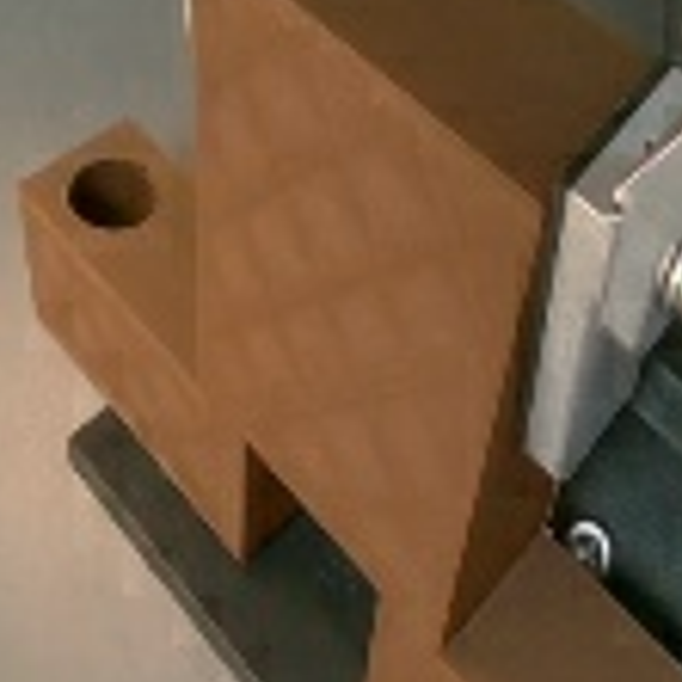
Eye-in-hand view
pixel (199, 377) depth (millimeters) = 179
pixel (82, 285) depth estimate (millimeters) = 199
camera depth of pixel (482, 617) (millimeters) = 159
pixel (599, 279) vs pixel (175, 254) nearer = pixel (599, 279)
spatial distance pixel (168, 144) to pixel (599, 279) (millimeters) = 164
